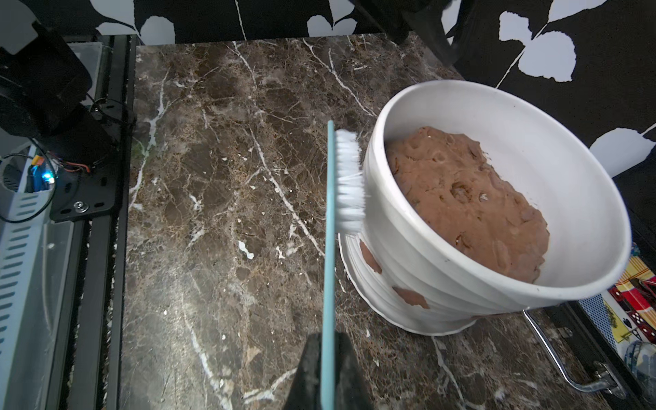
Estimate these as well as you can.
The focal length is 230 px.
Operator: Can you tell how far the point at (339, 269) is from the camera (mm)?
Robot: 305mm
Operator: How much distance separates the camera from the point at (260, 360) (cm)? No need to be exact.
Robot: 25cm
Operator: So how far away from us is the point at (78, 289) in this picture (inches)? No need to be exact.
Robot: 10in
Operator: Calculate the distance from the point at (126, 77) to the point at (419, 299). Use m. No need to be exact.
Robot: 0.58m
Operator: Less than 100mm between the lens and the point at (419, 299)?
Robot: no
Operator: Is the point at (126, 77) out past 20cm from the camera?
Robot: yes
